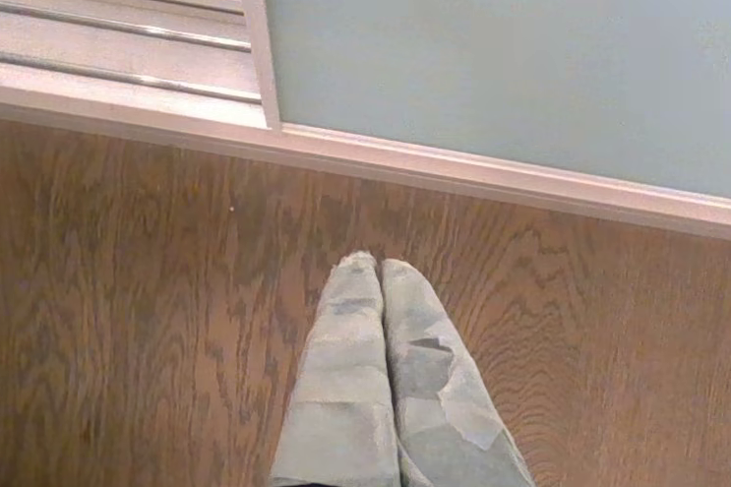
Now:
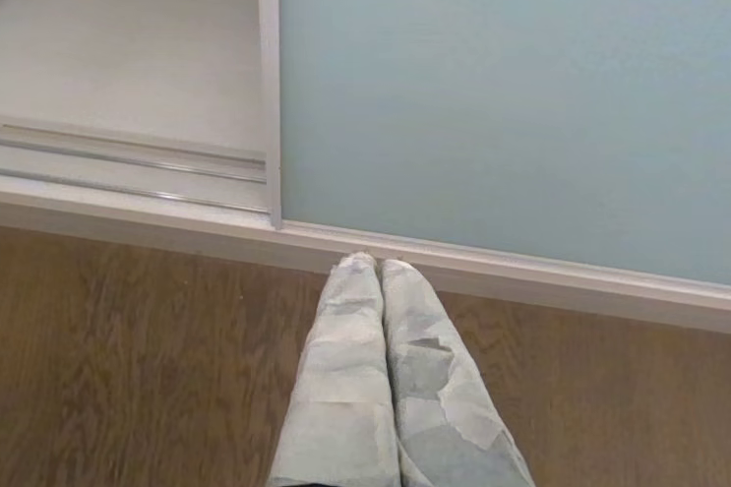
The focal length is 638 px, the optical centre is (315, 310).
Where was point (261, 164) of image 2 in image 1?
[243, 19]
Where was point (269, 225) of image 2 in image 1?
[263, 122]
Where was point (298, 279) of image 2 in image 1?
[306, 182]
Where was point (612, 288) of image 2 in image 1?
[729, 219]
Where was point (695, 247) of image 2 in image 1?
out of view
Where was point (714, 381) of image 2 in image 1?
out of view
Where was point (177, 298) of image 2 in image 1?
[149, 210]
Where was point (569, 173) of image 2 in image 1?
[730, 113]
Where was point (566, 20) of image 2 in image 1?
out of view
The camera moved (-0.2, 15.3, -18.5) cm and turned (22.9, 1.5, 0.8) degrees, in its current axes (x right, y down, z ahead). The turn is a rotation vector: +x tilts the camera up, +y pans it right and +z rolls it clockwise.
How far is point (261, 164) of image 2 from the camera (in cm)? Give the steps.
Match in image 1: (243, 19)
Lens distortion: small
Corrected for the turn = (243, 19) rotated by (-22.9, -1.5, -0.8) degrees = (231, 293)
Parallax in y = 293 − 164 = 129 px
Pixels from centre = 293 − 310 = -17 px
Depth = (focal length × move down − pixels from centre × move ahead) ÷ parallax = (638 × 15.3 − (-17) × (-18.5)) ÷ 129 = (9761.4 − 314.5) ÷ 129 = 9446.9 ÷ 129 = 73.2 cm
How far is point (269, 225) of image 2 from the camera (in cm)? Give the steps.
Match in image 1: (263, 122)
Lens distortion: small
Corrected for the turn = (263, 122) rotated by (-22.9, -1.5, -0.8) degrees = (247, 383)
Parallax in y = 383 − 225 = 158 px
Pixels from centre = 383 − 310 = 73 px
Depth = (focal length × move down − pixels from centre × move ahead) ÷ parallax = (638 × 15.3 − 73 × (-18.5)) ÷ 158 = (9761.4 − (-1350.5)) ÷ 158 = 11111.9 ÷ 158 = 70.3 cm
